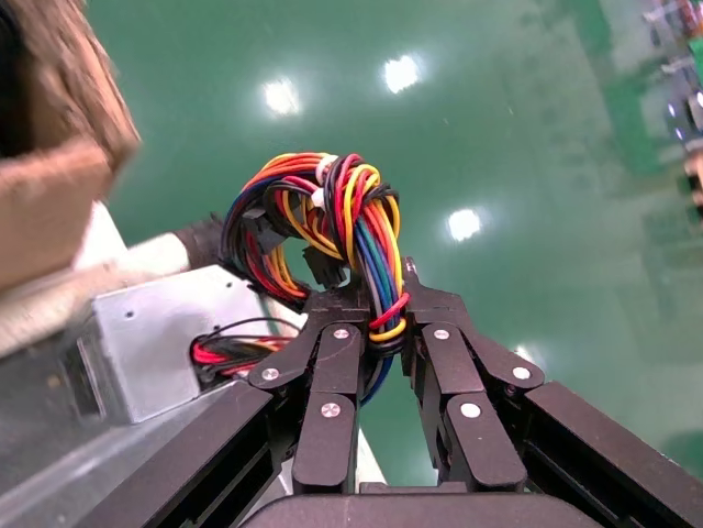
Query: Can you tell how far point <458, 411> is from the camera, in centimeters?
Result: The camera is 8.9 centimeters from point <458, 411>.
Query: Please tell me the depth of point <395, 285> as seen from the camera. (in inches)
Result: Close to 5.2 inches.
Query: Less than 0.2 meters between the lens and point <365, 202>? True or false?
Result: True
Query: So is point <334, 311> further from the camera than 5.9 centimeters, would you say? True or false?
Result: True
